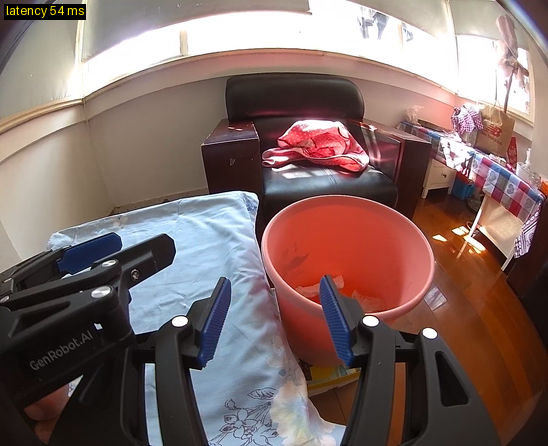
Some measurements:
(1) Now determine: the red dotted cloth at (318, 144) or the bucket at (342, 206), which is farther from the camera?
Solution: The red dotted cloth.
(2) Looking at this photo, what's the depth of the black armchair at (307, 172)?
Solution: 81.4 centimeters.
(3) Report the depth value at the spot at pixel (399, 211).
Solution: 83.7 centimeters.
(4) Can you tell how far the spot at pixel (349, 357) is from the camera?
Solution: 6.2 centimeters.
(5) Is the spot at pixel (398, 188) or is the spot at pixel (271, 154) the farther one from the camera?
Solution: The spot at pixel (271, 154).
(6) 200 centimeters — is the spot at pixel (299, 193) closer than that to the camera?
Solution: Yes.
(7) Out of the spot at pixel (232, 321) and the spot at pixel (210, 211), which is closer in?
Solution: The spot at pixel (232, 321).
